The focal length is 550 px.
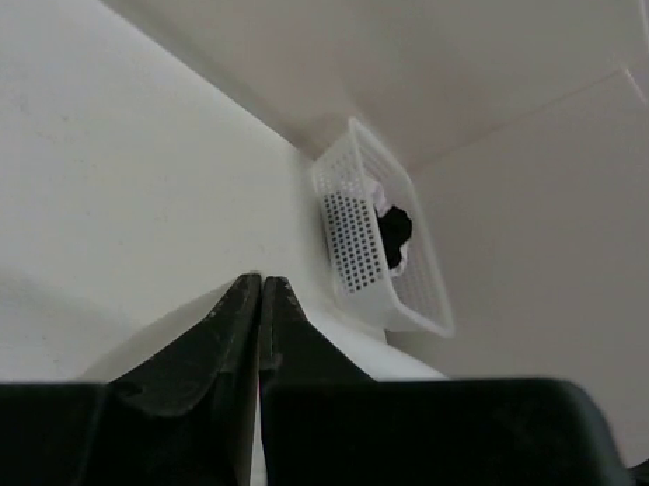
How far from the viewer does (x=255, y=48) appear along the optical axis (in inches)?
29.75

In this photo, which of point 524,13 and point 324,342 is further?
point 524,13

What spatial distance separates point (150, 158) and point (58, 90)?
0.388 ft

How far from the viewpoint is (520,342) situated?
0.896m

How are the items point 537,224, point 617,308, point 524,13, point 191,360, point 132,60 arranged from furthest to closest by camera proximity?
point 537,224, point 617,308, point 524,13, point 132,60, point 191,360

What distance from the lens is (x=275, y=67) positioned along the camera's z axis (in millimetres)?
797

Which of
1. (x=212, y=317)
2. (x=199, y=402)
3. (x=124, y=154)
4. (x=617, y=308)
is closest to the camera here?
(x=199, y=402)

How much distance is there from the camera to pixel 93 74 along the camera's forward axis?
0.549 metres

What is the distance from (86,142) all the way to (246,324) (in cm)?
46.8

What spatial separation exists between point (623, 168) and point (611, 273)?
6.70 inches

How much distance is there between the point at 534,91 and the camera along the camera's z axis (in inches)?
37.11

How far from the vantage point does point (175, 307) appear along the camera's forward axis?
20.96 inches

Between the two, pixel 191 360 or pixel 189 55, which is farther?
pixel 189 55

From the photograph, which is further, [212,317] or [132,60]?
[132,60]

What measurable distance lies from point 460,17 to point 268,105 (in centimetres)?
30.8

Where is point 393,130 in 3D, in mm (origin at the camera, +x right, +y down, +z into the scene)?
(120, -200, 983)

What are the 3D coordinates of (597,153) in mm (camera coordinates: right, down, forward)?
(441, -146, 916)

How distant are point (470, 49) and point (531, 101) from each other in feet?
0.664

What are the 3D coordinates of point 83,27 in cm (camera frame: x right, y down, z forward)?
(-26.1, -23.4, 56.3)

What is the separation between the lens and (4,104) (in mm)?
439

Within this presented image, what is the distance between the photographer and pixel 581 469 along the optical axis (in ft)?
0.105

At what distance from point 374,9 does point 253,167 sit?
270 millimetres

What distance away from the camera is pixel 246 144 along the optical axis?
77.7 centimetres
